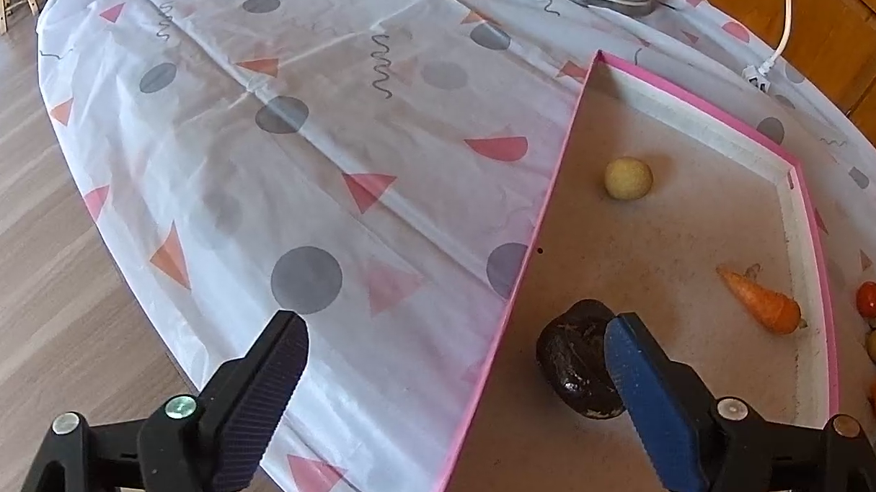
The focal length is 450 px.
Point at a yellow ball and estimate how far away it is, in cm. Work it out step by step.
Location: (629, 179)
Edges: (627, 156), (627, 201)
Size in pixels = 201 - 156 = 45 px
Actual size ≈ 2.4 cm
Depth = focal length × actual size / size in pixels = 450 × 2.4 / 45 = 24.0 cm
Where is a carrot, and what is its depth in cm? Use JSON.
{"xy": [766, 302], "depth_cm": 19.7}
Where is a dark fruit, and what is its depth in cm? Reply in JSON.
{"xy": [574, 370], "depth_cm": 14.0}
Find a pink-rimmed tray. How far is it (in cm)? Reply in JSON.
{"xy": [651, 269], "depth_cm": 21.4}
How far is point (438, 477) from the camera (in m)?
0.143
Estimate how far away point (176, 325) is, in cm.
17.5
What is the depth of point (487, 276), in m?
0.195
